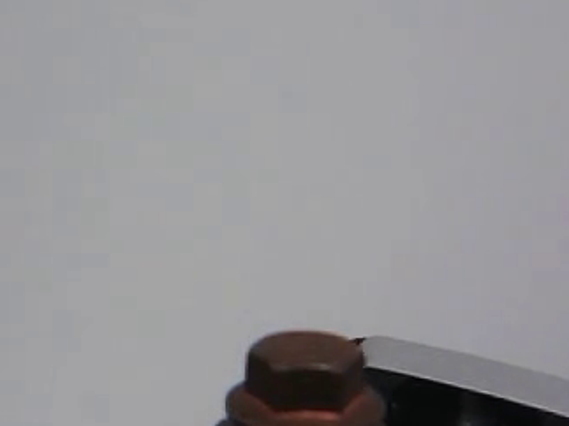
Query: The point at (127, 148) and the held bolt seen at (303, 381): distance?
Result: They're about 54.8 centimeters apart.
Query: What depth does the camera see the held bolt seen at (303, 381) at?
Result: The held bolt seen at (303, 381) sits about 10.2 centimeters away.
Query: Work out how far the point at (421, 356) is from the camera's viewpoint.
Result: Somewhere near 23.7 centimeters.
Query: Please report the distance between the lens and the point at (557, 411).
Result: About 21.9 centimeters.
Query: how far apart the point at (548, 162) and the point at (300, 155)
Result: roughly 17.0 centimeters
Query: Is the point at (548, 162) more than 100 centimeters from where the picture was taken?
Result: No.
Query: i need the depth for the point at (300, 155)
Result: Somewhere near 61.8 centimeters.
